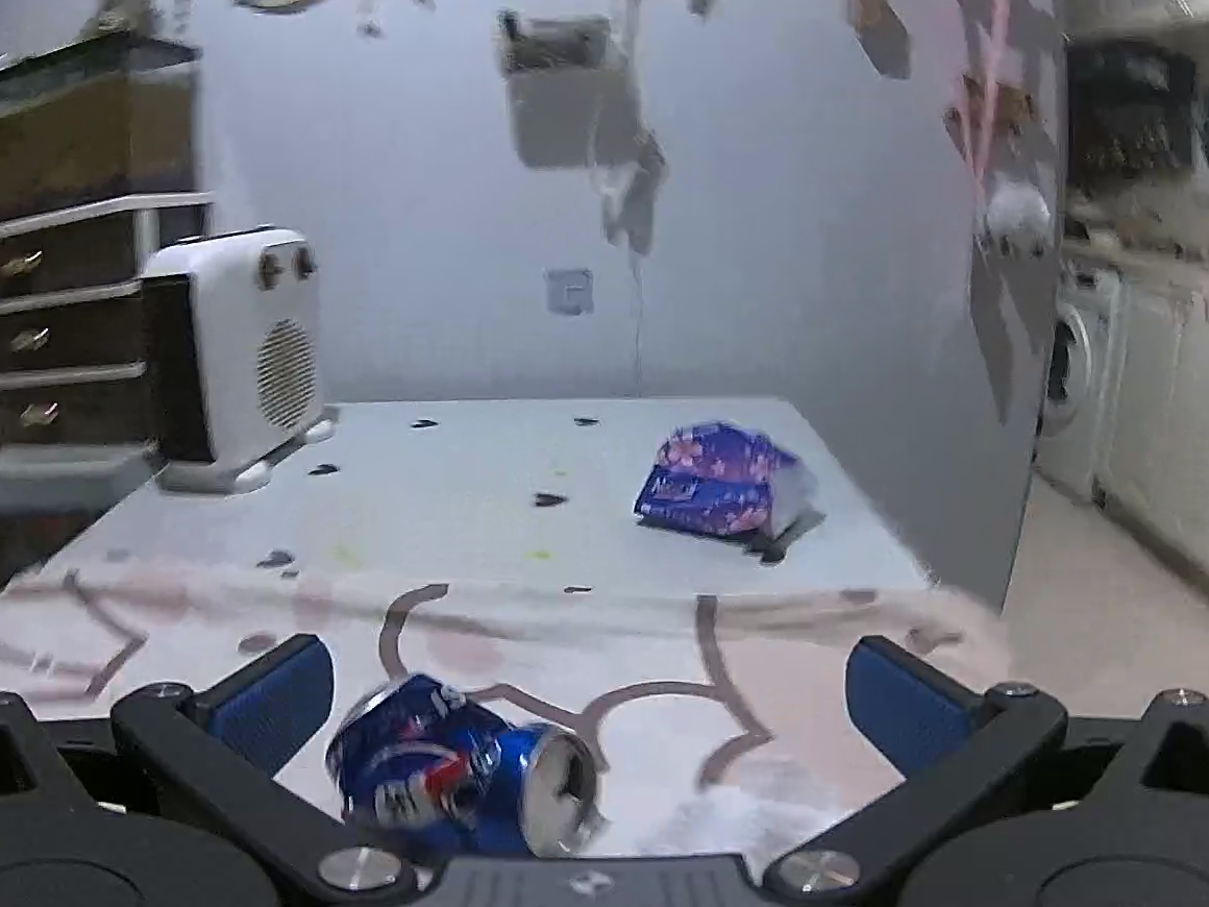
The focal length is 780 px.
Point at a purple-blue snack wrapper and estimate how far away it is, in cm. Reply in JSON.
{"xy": [712, 489], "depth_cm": 58.9}
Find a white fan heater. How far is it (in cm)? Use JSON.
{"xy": [238, 353], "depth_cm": 67.2}
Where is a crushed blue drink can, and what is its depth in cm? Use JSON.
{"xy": [462, 765], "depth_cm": 28.6}
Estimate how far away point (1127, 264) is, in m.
2.023
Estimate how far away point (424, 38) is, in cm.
84.9
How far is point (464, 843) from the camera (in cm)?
28.0
